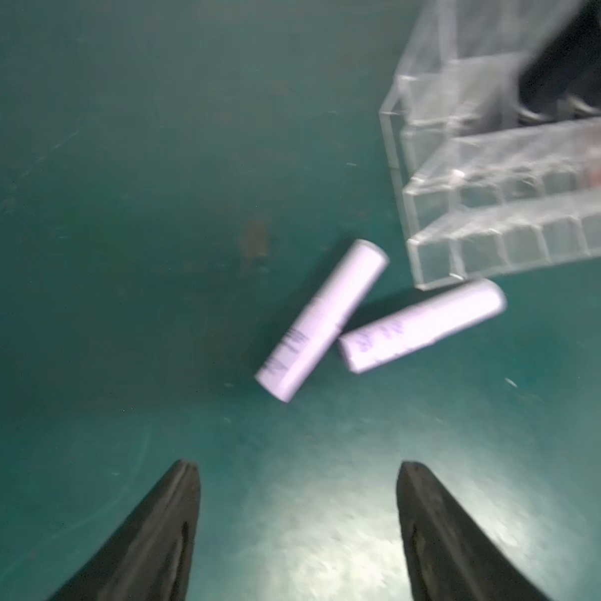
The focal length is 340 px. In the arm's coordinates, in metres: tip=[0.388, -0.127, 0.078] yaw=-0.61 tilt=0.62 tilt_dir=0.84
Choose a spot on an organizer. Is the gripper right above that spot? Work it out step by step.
Organizer: pixel (509, 228)
Where the gripper would land: (286, 424)
Offset right in the image: about 0.118 m
Offset up in the image: about 0.092 m
Image right, in the arm's axes = (cos(yaw), sin(yaw)) = (cos(-0.61), sin(-0.61)) = (0.820, -0.573)
Image up, in the arm's axes = (-sin(yaw), cos(yaw)) = (0.573, 0.820)
Move = offset right * image right + offset up * image up = 0.118 * (0.820, -0.573) + 0.092 * (0.573, 0.820) = (0.149, 0.008) m
Target = tip + move = (0.388, -0.127) + (0.149, 0.008) = (0.537, -0.119) m
Distance to move = sqrt(0.149^2 + 0.008^2) = 0.149 m
Lined up (within 0.02 m)? 0.149 >= 0.02, so no
